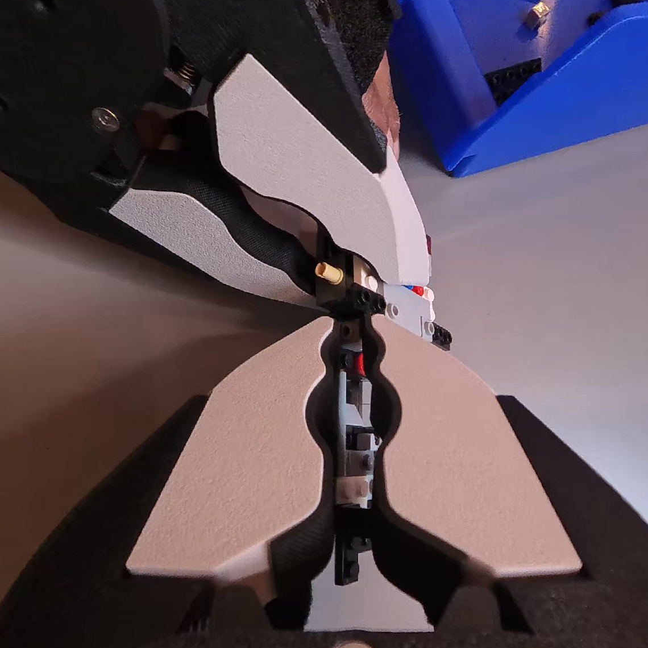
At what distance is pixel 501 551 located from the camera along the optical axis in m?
0.062

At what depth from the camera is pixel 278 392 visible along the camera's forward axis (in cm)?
9.7

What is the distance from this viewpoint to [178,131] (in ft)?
0.488

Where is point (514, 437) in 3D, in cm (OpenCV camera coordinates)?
(3.6, 2.2, 8.2)

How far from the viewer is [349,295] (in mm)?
145

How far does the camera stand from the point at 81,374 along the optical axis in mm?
178

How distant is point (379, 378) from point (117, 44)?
0.084 metres

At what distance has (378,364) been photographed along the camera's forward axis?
0.105m

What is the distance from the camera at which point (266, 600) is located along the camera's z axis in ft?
0.231

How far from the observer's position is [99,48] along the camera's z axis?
9.6 centimetres

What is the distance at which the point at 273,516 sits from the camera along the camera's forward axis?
70 millimetres

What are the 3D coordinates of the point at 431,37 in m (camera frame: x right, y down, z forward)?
(0.041, -0.105, 0.174)

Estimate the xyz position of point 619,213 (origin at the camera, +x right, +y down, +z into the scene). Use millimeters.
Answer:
(152, -55, 226)

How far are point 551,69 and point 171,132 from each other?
115mm
